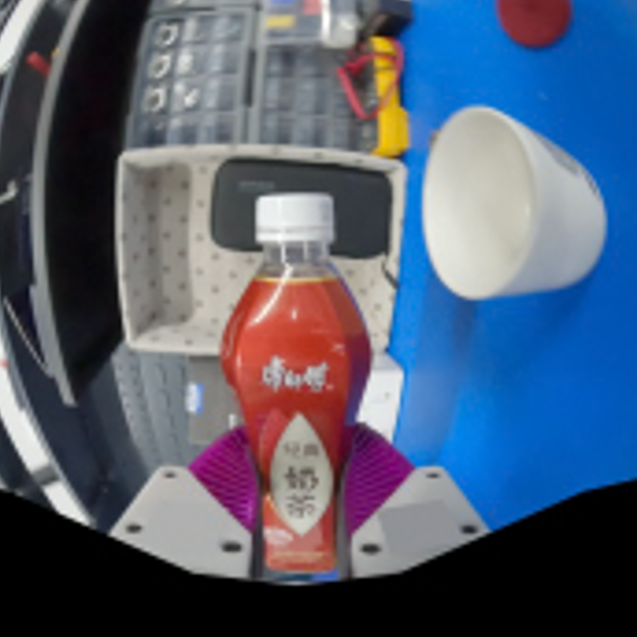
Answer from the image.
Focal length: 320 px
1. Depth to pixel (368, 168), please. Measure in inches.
Roughly 14.2 inches from the viewpoint.
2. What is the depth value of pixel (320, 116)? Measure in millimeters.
I'd say 407 millimeters.
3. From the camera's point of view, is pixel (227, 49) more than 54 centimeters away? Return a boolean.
False
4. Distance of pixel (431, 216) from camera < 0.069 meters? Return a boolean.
False
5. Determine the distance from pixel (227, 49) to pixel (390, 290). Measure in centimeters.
Roughly 43.1 centimeters in a straight line.
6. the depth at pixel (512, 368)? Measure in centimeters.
The depth is 20.3 centimeters.
